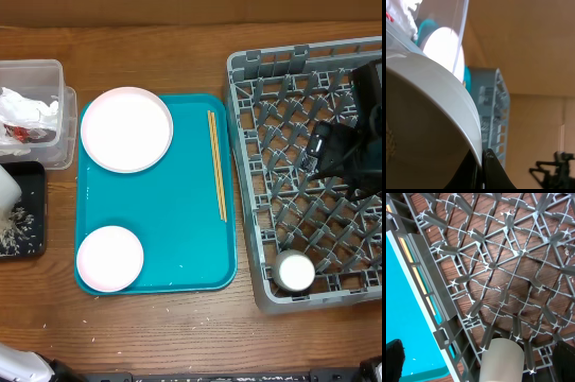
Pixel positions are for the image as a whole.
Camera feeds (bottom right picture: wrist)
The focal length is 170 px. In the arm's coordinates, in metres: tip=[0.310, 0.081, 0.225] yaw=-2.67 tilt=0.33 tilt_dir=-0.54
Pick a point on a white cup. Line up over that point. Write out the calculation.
White cup: at (502, 358)
Where the gripper would land: (499, 287)
Offset right in the picture ≈ 0.010 m
Offset up in the picture ≈ -0.103 m
Picture right, in the arm's axes = (cos(yaw), sin(yaw)) = (cos(-2.67), sin(-2.67)) = (-0.891, -0.454)
Picture up, in the arm's axes = (-sin(yaw), cos(yaw)) = (0.454, -0.891)
Move = offset right · picture right + offset up · picture up = 0.010 · (-0.891, -0.454) + (-0.103) · (0.454, -0.891) = (-0.056, 0.087) m
Goal = tip + move = (0.310, 0.081) + (-0.056, 0.087) = (0.254, 0.168) m
Length of the move = √((-0.056)² + 0.087²) = 0.103 m
Lined up to begin with (within 0.02 m)? 0.103 ≥ 0.02, so no
